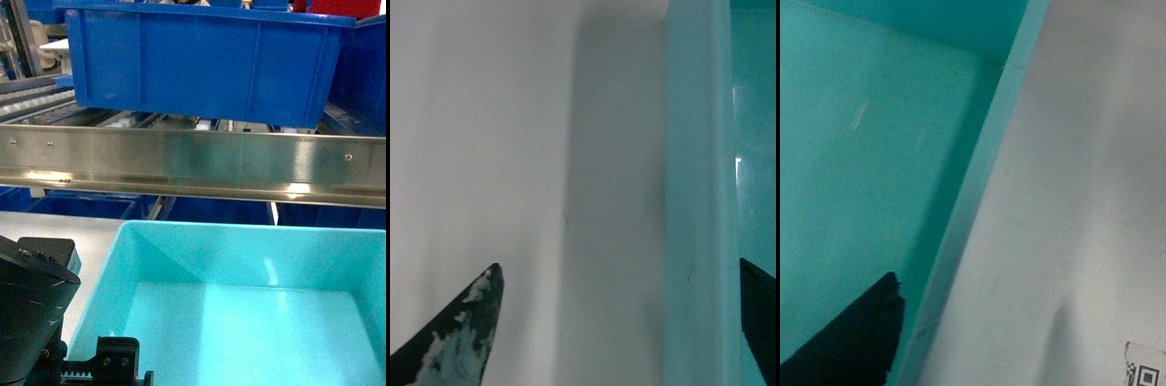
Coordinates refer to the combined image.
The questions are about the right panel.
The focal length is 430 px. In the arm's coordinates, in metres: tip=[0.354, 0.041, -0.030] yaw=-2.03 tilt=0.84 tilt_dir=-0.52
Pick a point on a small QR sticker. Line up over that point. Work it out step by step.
Small QR sticker: pixel (1146, 370)
Going straight down, the gripper lands at: (1017, 303)
Gap right in the image ≈ 0.050 m
Gap up in the image ≈ -0.024 m
Image right, in the arm's axes = (cos(yaw), sin(yaw)) = (cos(-2.03), sin(-2.03)) = (-0.443, -0.896)
Image up, in the arm's axes = (-sin(yaw), cos(yaw)) = (0.896, -0.443)
Move = gap right * image right + gap up * image up = 0.050 * (-0.443, -0.896) + (-0.024) * (0.896, -0.443) = (-0.044, -0.034) m
Goal = tip + move = (0.354, 0.041) + (-0.044, -0.034) = (0.310, 0.007) m
Length of the move = sqrt((-0.044)^2 + (-0.034)^2) = 0.056 m
Lined up to begin with (within 0.02 m)? 0.056 >= 0.02, so no
